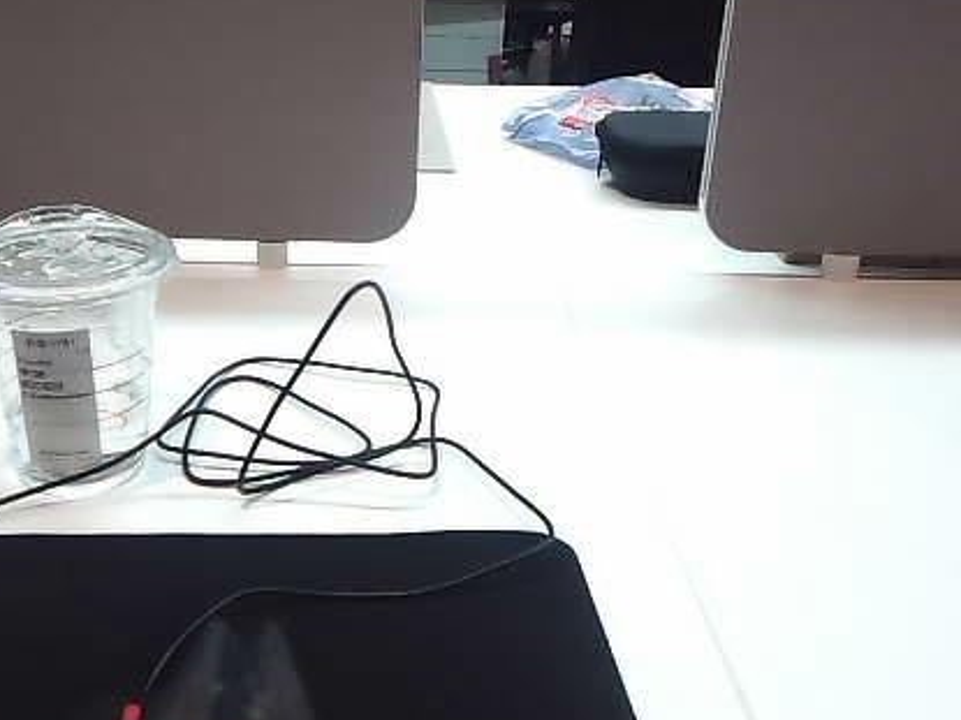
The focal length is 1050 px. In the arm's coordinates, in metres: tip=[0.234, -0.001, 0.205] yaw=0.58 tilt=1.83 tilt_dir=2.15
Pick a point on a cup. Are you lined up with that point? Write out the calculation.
Cup: at (63, 276)
Where the gripper would land, going straight down: below the picture
Error right in the picture ≈ -0.112 m
Error up in the picture ≈ 0.334 m
Picture right, in the arm's axes = (cos(yaw), sin(yaw)) = (cos(0.58), sin(0.58)) = (0.836, 0.548)
Picture up, in the arm's axes = (-sin(yaw), cos(yaw)) = (-0.548, 0.836)
Move = error right × picture right + error up × picture up = -0.112 × (0.836, 0.548) + 0.334 × (-0.548, 0.836) = (-0.277, 0.218) m
Target = tip + move = (0.234, -0.001) + (-0.277, 0.218) = (-0.043, 0.217) m
Distance to move = √((-0.277)² + 0.218²) = 0.352 m
Lined up (within 0.02 m)? 0.352 ≥ 0.02, so no
